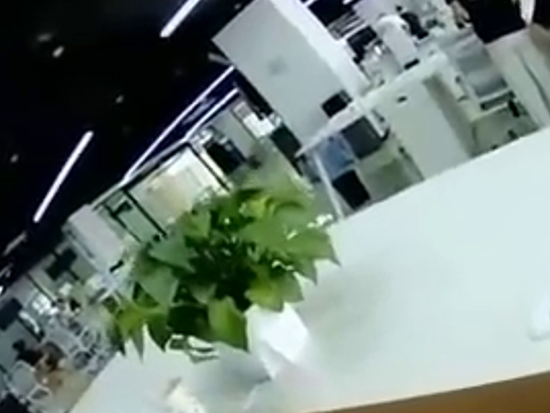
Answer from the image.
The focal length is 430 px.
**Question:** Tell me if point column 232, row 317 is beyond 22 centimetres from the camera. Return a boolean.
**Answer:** true

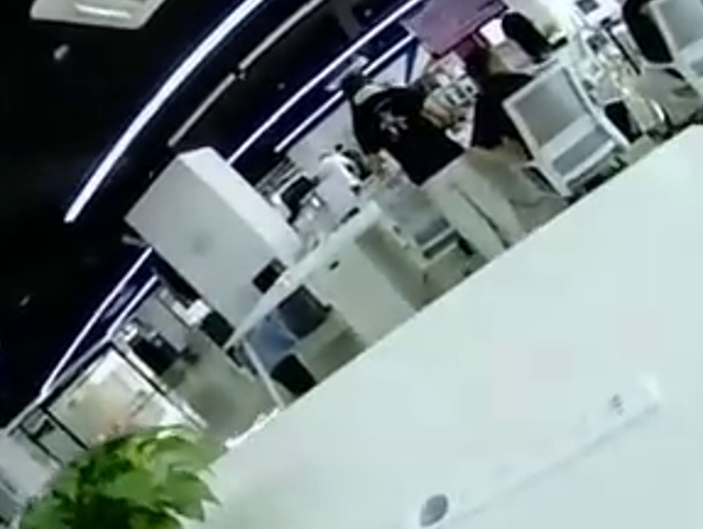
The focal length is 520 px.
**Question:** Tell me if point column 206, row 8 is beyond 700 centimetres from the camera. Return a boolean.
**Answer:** false

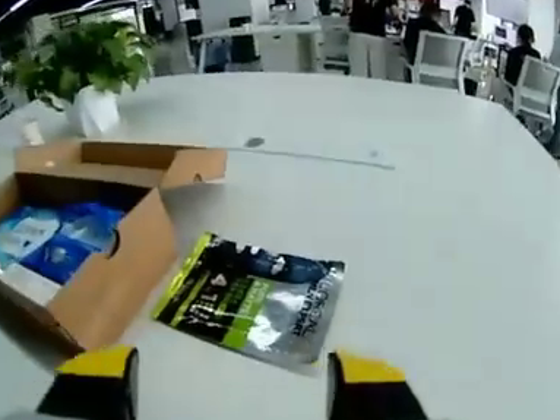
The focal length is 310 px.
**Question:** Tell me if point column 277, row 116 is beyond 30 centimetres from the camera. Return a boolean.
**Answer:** true

